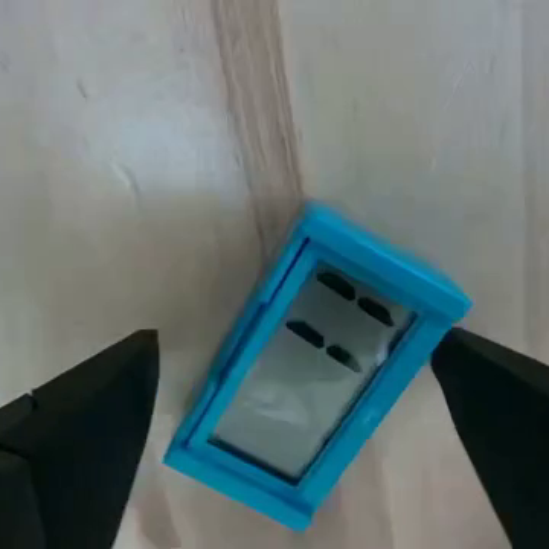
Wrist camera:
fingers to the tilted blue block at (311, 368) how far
It measures 1.3 centimetres.

